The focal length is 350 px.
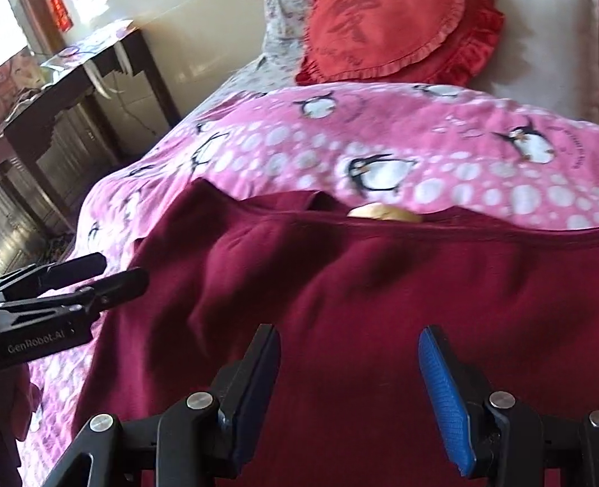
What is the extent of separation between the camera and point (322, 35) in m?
0.589

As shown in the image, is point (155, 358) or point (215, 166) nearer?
point (155, 358)

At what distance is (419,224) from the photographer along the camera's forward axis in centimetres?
18.2

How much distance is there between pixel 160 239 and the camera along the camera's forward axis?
0.253m

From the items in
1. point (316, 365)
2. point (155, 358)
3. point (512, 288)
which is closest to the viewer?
point (512, 288)

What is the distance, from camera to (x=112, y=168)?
7.312ft

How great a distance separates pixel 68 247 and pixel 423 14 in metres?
1.984

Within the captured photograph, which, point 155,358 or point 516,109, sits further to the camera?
point 516,109

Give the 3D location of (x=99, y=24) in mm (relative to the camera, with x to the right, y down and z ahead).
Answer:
(-1161, -1197, 1405)

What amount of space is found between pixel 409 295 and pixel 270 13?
0.866 meters

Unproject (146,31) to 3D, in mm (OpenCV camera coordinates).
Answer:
(-786, -1028, 1351)

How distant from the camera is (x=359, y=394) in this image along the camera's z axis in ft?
0.510

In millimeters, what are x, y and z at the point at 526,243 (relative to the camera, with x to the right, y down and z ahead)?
(114, 0, 148)

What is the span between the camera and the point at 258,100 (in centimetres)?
37.6

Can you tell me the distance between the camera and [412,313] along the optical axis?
0.165 metres

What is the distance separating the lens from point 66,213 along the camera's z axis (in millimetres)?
1250

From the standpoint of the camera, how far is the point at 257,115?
334 mm

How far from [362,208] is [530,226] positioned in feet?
0.325

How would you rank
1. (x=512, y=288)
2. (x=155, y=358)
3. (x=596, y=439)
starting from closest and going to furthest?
(x=596, y=439) < (x=512, y=288) < (x=155, y=358)

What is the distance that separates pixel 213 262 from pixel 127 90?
75.92 inches

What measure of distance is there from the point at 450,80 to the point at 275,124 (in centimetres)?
32.6

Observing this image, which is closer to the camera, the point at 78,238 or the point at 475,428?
the point at 475,428

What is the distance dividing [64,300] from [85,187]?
239.1cm
